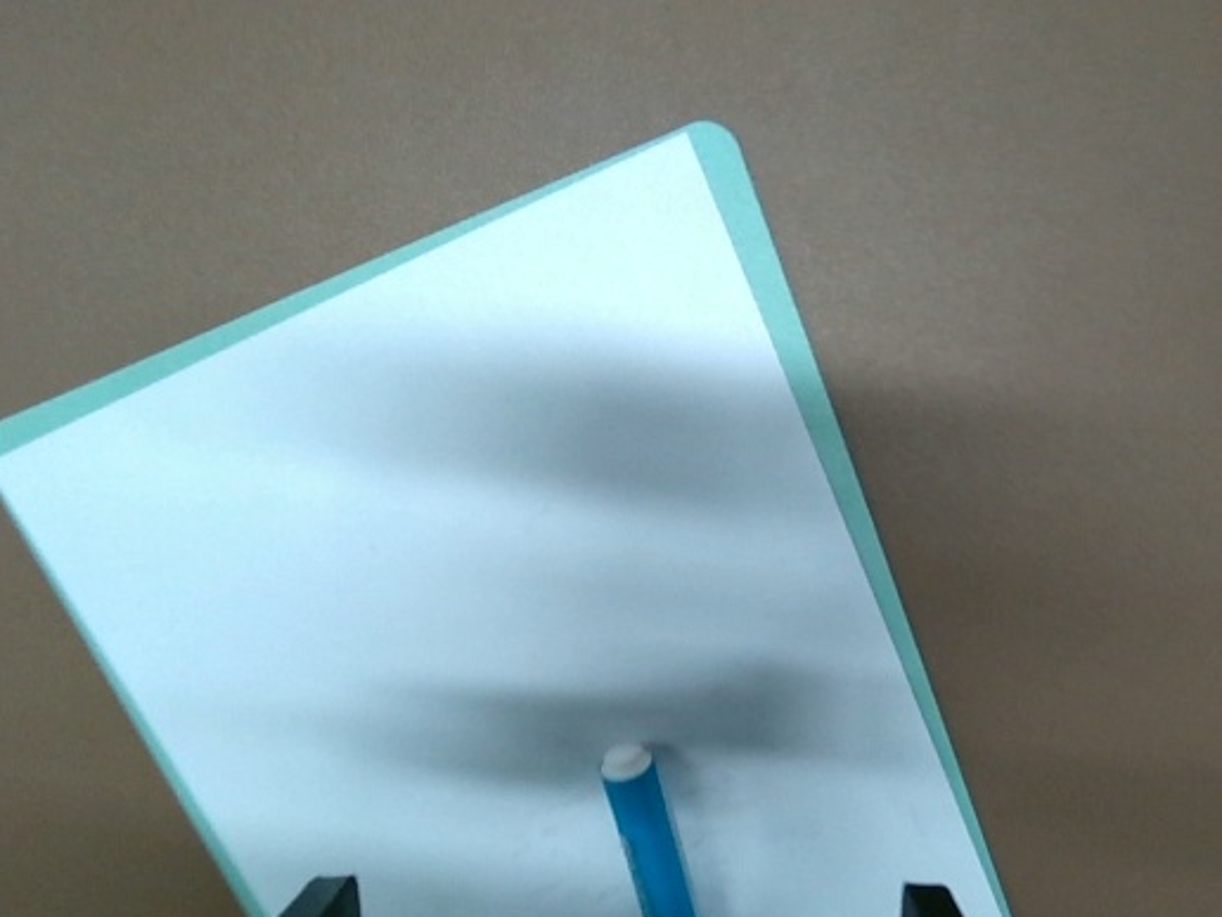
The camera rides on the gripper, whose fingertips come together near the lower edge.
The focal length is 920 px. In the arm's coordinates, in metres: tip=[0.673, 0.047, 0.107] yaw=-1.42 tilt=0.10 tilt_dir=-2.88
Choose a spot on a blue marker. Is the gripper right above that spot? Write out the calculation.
Blue marker: at (633, 787)
Going straight down, the gripper lands at: (655, 698)
Offset right in the image ≈ -0.006 m
Offset up in the image ≈ -0.022 m
Image right, in the arm's axes = (cos(yaw), sin(yaw)) = (cos(-1.42), sin(-1.42)) = (0.150, -0.989)
Image up, in the arm's axes = (-sin(yaw), cos(yaw)) = (0.989, 0.150)
Move = offset right × image right + offset up × image up = -0.006 × (0.150, -0.989) + (-0.022) × (0.989, 0.150) = (-0.023, 0.003) m
Goal = tip + move = (0.673, 0.047) + (-0.023, 0.003) = (0.650, 0.050) m
Distance to move = √((-0.023)² + 0.003²) = 0.023 m
Lined up (within 0.02 m)? 0.023 ≥ 0.02, so no
